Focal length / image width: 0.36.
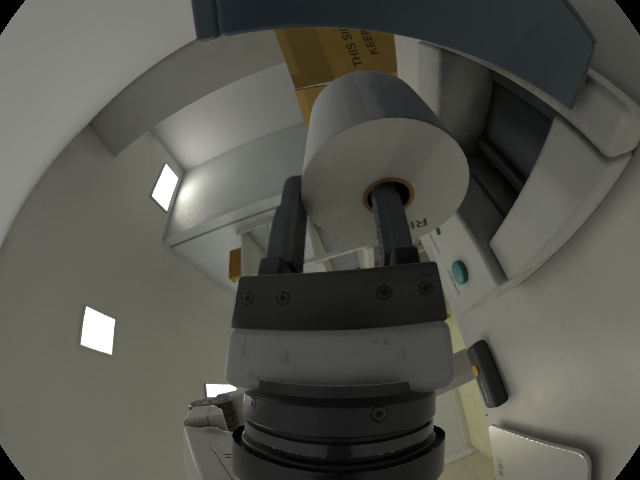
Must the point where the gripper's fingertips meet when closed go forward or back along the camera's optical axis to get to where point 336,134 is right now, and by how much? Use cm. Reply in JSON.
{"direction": "back", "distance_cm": 4.2}

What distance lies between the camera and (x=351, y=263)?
307.3 cm

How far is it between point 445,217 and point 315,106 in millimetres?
107

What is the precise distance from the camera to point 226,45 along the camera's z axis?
3.426 ft

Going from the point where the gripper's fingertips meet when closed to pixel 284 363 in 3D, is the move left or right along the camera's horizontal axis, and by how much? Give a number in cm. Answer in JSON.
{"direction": "left", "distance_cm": 2.0}

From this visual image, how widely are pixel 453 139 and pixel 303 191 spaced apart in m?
0.07

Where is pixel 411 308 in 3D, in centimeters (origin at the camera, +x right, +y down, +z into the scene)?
(2.6, 2.0, 6.0)

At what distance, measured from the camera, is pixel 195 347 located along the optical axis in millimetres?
1908

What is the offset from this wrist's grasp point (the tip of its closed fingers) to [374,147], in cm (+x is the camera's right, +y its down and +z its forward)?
(1.3, -0.5, -3.8)

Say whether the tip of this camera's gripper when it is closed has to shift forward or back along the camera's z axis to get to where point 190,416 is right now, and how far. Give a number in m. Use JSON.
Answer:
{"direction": "forward", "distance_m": 0.062}

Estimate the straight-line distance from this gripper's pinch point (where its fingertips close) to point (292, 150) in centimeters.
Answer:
221.3

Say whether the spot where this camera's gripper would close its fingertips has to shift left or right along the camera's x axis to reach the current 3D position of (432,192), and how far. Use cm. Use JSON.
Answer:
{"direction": "right", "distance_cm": 4.8}

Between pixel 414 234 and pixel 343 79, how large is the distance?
0.11 meters

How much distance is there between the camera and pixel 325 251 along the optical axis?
261.1 cm

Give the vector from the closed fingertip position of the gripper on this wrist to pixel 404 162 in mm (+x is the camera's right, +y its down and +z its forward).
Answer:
(27, -1, -33)

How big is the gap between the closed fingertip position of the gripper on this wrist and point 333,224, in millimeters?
25

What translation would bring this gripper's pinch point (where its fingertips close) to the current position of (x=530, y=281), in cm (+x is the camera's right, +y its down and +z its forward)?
(20.8, 7.6, 3.7)

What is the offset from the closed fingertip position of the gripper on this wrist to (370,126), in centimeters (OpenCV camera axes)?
(1.0, -1.0, -4.6)

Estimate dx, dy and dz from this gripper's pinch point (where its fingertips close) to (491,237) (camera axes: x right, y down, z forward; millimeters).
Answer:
(121, 32, 15)

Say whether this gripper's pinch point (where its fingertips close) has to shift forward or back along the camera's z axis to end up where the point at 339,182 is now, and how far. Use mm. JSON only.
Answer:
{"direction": "back", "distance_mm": 21}
